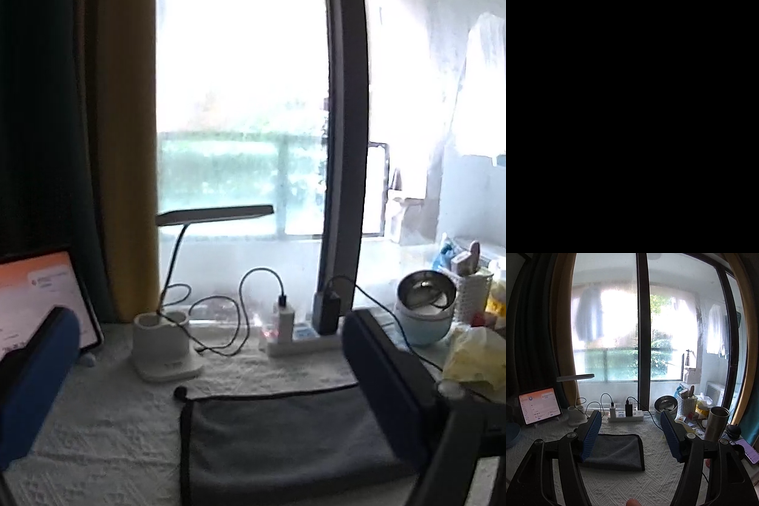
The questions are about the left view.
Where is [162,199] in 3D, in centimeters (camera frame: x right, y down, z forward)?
(-18.3, -10.7, 73.2)

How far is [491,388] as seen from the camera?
483 millimetres

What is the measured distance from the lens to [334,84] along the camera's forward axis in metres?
0.74

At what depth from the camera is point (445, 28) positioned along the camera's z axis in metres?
0.76

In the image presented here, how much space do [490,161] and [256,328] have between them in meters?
0.84

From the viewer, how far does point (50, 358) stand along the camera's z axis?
0.284 ft

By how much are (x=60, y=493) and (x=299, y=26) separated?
2.967 feet

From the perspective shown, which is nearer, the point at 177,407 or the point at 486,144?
the point at 177,407

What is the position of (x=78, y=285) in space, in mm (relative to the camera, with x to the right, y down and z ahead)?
(-287, 59, 568)

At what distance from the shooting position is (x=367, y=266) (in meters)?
0.89

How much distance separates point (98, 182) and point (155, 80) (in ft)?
0.63

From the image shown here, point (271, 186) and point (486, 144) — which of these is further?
point (486, 144)

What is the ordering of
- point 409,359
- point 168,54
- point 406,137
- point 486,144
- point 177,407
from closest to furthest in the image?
point 409,359 → point 177,407 → point 168,54 → point 406,137 → point 486,144

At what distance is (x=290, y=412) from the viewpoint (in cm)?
47.5

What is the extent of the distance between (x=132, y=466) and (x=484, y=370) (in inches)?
19.82

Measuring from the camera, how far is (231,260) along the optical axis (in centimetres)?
81.3

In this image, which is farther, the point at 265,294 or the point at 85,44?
the point at 265,294

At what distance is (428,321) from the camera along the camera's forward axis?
0.60 m

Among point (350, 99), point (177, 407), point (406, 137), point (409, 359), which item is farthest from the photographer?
point (406, 137)

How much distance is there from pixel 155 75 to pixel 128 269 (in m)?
0.33

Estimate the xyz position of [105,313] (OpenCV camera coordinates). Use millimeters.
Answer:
(-268, 116, 639)

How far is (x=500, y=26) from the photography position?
0.81 m

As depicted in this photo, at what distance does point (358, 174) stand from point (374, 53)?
286 mm
